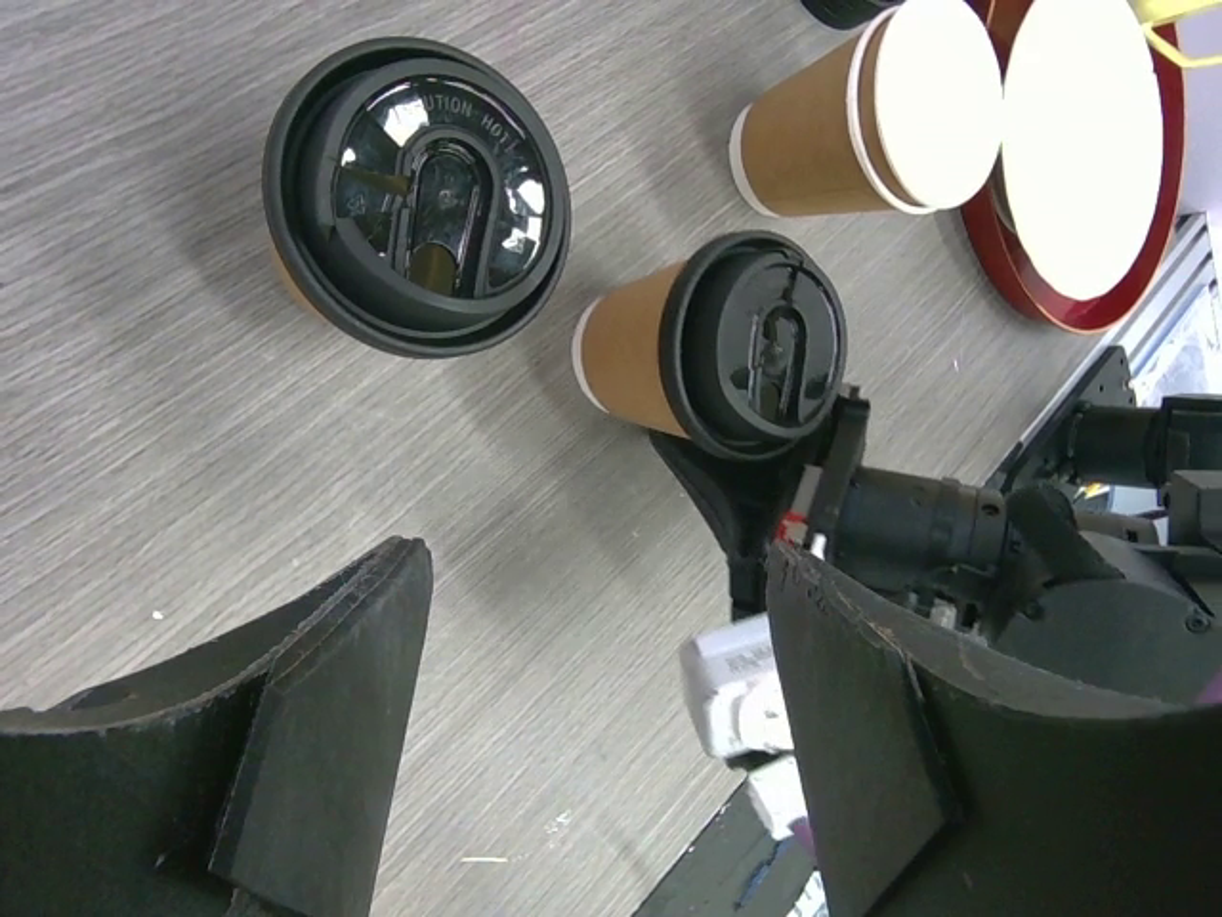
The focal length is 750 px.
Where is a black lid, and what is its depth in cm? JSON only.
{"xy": [417, 191], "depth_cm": 20.2}
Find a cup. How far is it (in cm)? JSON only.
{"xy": [715, 352], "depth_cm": 26.4}
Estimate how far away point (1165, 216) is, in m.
0.617
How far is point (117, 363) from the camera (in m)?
0.254
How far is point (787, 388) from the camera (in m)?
0.282
